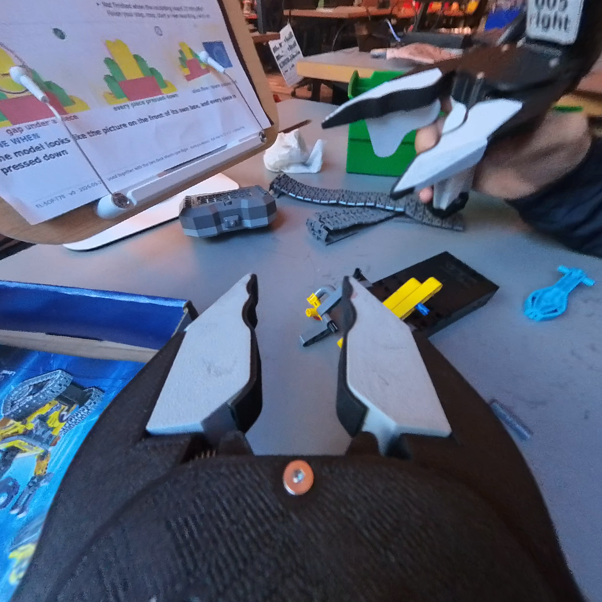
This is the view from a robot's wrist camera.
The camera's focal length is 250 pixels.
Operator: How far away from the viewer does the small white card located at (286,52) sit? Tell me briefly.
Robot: The camera is 273.5 centimeters from the small white card located at (286,52).
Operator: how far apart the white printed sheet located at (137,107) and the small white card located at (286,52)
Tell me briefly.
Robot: 355.9 centimeters or so.
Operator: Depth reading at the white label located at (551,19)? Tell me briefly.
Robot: Close to 17.0 centimeters.
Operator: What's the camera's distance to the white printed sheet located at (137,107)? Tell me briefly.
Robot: The depth is 22.4 centimeters.
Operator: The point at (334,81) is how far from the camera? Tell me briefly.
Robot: Roughly 68.6 centimeters.
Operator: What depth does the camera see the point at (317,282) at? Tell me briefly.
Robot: It's roughly 25.2 centimeters from the lens.
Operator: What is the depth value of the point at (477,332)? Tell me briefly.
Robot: The camera is 21.3 centimeters from the point at (477,332).
